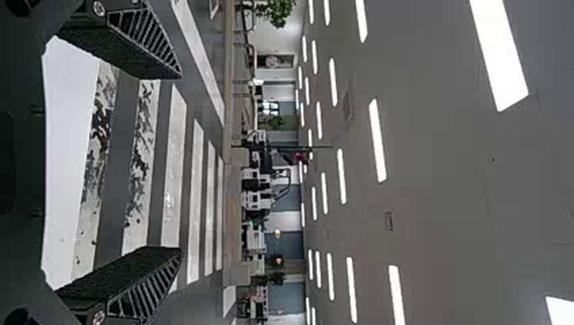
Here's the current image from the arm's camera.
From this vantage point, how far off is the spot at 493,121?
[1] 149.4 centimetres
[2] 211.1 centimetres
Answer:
[2] 211.1 centimetres
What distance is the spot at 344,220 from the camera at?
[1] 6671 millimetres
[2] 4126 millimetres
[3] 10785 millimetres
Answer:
[1] 6671 millimetres
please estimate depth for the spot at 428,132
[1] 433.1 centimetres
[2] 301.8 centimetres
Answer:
[2] 301.8 centimetres
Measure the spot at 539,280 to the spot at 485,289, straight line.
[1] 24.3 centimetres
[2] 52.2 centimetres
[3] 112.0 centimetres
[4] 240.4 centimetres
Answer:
[2] 52.2 centimetres
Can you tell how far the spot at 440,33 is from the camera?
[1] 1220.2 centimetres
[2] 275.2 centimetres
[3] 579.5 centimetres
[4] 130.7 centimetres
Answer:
[2] 275.2 centimetres
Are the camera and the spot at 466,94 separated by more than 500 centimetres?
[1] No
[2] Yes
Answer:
[1] No
